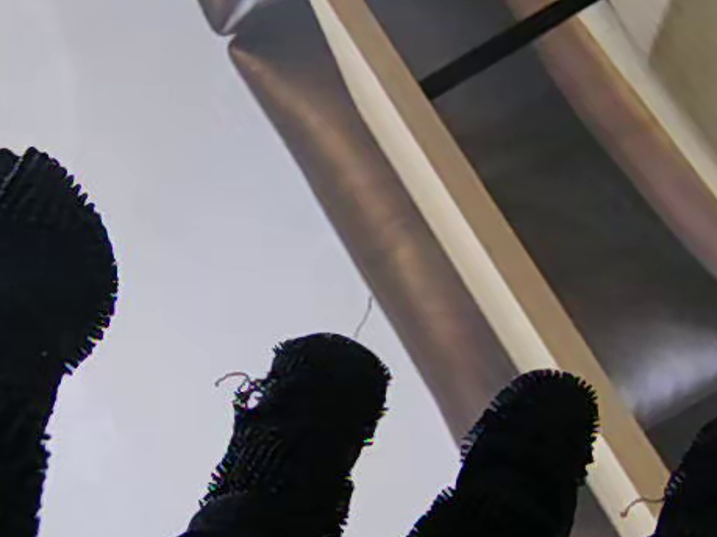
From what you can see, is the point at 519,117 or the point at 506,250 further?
the point at 519,117

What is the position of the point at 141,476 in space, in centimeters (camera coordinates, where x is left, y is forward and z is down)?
(13.6, 53.7, 13.0)

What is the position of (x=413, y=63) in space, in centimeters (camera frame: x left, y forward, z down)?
(-3.8, 59.1, -14.3)

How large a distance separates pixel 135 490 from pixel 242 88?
285 mm

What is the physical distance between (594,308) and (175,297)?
27.5 cm

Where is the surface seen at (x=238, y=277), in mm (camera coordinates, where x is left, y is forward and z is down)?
(82, 581, 6)

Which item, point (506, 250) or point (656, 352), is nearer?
point (506, 250)

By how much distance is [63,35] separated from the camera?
63.1 centimetres

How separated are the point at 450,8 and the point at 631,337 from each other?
10.24 inches

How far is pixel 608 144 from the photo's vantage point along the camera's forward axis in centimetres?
56.0

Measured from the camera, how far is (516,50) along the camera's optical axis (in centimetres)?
53.4

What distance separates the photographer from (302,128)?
0.601 m

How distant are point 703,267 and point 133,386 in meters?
0.369

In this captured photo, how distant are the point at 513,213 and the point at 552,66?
0.107 m

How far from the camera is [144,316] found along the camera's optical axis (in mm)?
580

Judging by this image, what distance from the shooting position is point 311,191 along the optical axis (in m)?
0.590

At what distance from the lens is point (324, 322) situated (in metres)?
0.563

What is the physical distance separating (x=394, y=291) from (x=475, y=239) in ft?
0.861

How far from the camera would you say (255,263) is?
58.3 cm

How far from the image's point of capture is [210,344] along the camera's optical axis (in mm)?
569
